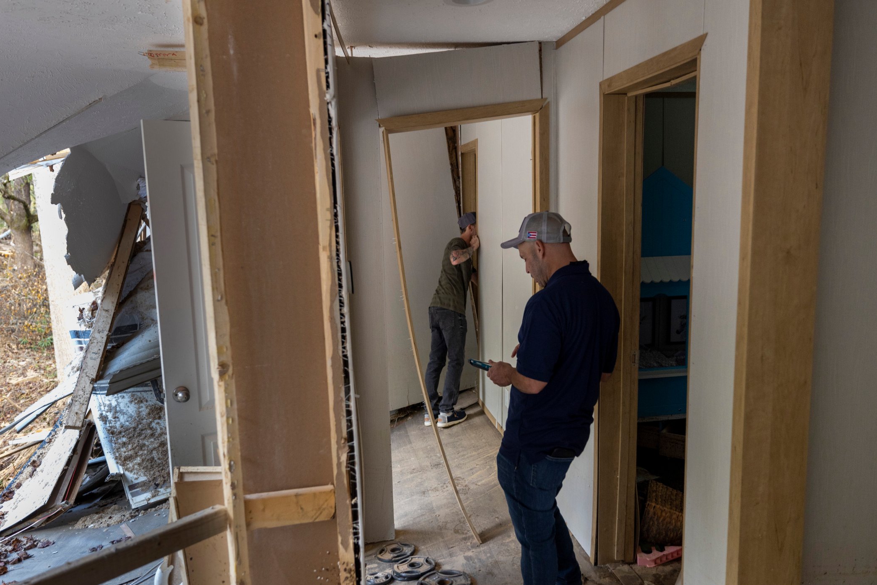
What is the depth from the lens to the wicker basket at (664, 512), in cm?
276.8
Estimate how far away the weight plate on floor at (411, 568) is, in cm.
276.0
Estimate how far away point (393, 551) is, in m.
2.910
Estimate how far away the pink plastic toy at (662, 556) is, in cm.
270.3
